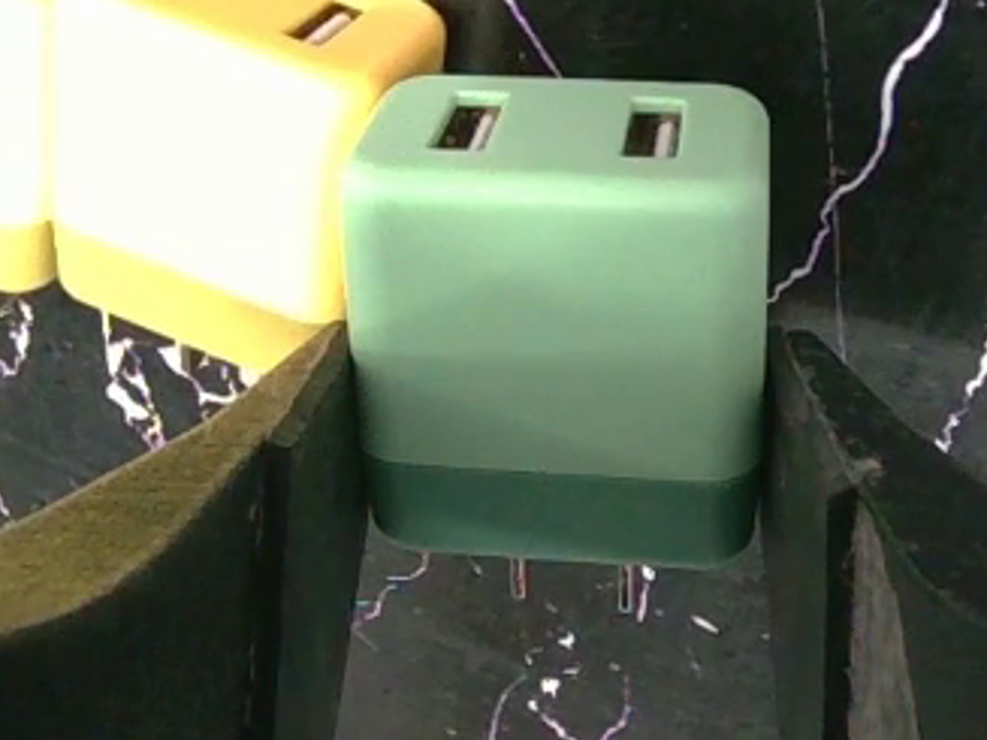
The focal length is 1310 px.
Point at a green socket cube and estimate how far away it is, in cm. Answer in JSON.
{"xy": [550, 200], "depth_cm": 11.9}
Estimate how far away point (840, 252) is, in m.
0.158
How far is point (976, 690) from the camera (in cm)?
5.8
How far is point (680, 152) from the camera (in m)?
0.123
